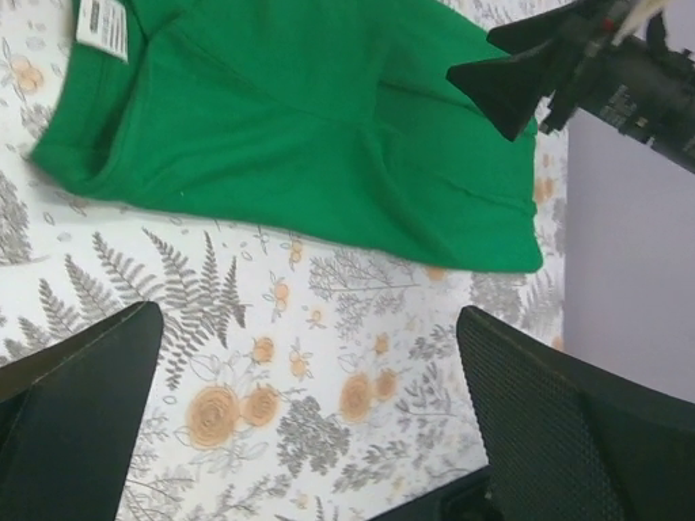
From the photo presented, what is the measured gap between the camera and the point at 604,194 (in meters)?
0.829

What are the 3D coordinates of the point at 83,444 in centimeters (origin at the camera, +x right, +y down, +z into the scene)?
(-5.1, 3.5, 9.9)

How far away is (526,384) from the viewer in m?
0.103

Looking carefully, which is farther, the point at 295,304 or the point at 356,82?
the point at 356,82

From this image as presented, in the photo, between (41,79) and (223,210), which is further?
(223,210)

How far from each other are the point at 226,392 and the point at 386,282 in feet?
0.618

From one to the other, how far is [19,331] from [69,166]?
0.086 m

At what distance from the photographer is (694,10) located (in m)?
0.778

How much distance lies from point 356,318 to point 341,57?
0.695ft

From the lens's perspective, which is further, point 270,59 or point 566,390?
point 270,59

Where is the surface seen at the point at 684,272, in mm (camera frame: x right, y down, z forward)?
(466, 16, 765)

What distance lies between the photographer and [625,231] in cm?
81.1

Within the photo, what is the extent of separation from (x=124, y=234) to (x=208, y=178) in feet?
0.213

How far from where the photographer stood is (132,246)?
0.971 ft

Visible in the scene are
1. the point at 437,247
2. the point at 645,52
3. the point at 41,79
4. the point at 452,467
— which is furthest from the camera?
the point at 452,467

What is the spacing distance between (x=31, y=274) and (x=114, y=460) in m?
0.181

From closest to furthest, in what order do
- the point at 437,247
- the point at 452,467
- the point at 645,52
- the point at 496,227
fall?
the point at 645,52 < the point at 437,247 < the point at 452,467 < the point at 496,227

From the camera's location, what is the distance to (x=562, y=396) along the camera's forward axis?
0.089 m

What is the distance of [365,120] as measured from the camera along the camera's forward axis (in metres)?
0.452

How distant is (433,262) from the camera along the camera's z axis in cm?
53.8

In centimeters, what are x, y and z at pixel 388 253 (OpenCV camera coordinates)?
(3.6, -0.7, 48.2)

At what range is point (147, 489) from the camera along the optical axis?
1.003ft

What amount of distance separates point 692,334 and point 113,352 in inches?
32.81
